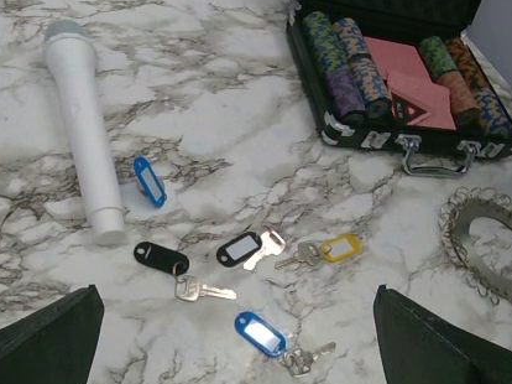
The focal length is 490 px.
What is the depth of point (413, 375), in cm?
11.5
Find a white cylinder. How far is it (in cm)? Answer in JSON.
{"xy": [71, 57], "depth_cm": 44.4}
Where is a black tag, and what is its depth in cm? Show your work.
Pixel: (152, 255)
Edge pixels: (135, 249), (188, 268)
Size in pixels = √((188 - 135)² + (268 - 249)²) = 56 px
Real size ≈ 4.7 cm
Depth = focal length · real size / size in pixels = 490 · 4.7 / 56 = 41.1 cm
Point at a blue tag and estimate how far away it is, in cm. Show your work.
Pixel: (152, 187)
Edge pixels: (137, 157), (161, 206)
Size in pixels = √((161 - 137)² + (206 - 157)²) = 55 px
Real size ≈ 4.8 cm
Depth = focal length · real size / size in pixels = 490 · 4.8 / 55 = 42.8 cm
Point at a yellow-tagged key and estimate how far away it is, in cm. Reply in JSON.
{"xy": [337, 249], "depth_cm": 48.6}
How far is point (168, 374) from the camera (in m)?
0.37
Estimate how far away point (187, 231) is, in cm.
44.0
